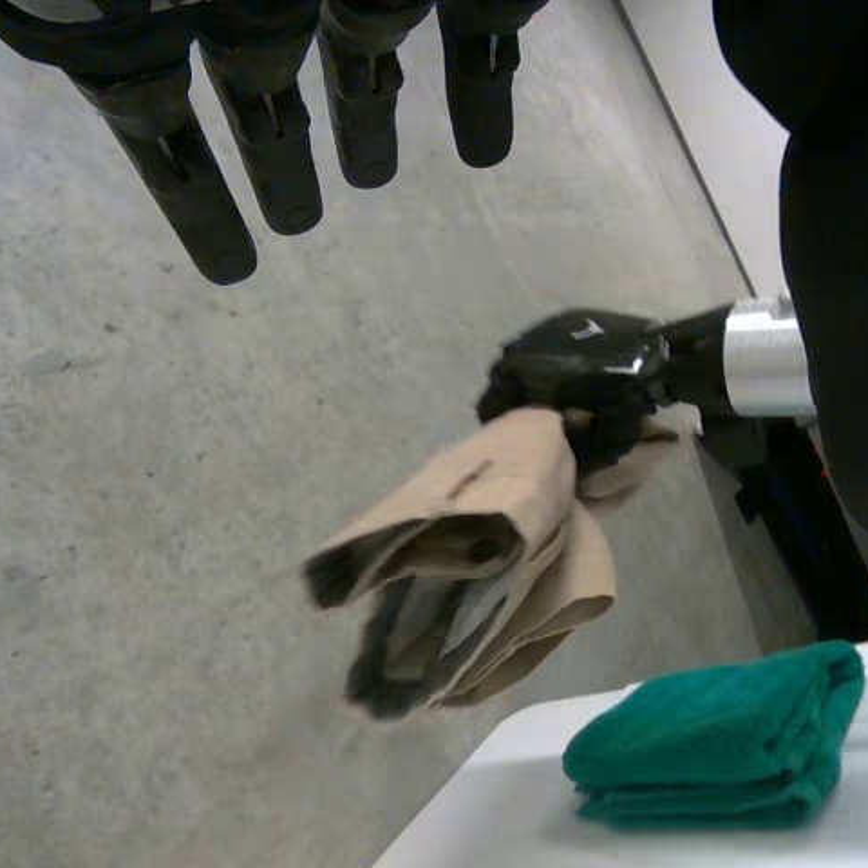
(1) Depth estimate for the green cloth seen at (720, 738), please.
1: 956 mm
2: 283 mm
3: 1759 mm
4: 520 mm
Solution: 4
(2) How long would the green cloth seen at (720, 738) be if I held it up to a ruler?
1: 132 mm
2: 229 mm
Solution: 2
